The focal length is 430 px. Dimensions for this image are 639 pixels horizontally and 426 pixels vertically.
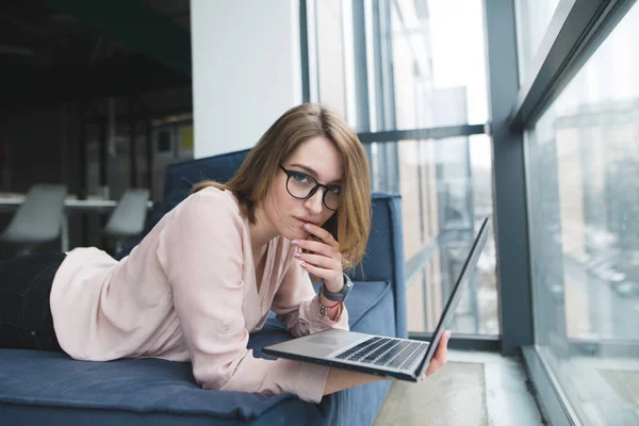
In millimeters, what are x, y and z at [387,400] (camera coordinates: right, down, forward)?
(257, 715, 1634)

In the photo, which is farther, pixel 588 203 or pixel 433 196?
pixel 433 196

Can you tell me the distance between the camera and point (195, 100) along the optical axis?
9.17ft

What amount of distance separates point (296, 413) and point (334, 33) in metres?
2.62

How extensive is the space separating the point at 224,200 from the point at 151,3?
549cm

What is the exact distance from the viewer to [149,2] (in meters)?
5.33

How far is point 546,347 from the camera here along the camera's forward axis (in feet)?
6.01

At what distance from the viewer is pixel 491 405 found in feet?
5.16

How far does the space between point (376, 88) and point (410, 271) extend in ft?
3.71

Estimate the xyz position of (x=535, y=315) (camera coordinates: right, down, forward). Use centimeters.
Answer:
(106, 51, 212)

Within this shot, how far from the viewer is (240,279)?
0.85 meters

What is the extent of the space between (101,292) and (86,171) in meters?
8.54

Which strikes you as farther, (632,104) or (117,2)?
(117,2)

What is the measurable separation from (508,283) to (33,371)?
2009mm

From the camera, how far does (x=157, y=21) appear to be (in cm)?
488

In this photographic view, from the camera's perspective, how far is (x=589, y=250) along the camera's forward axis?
114 cm

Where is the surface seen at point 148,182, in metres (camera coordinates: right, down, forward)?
(-3.35, -0.60, 8.43)

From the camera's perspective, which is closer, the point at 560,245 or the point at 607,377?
the point at 607,377

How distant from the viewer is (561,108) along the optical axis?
4.56 feet

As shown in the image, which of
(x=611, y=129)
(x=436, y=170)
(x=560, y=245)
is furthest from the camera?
(x=436, y=170)

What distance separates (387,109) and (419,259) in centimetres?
91

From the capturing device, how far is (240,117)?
8.84 feet

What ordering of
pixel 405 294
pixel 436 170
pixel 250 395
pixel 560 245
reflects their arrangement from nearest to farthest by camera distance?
pixel 250 395 → pixel 560 245 → pixel 405 294 → pixel 436 170
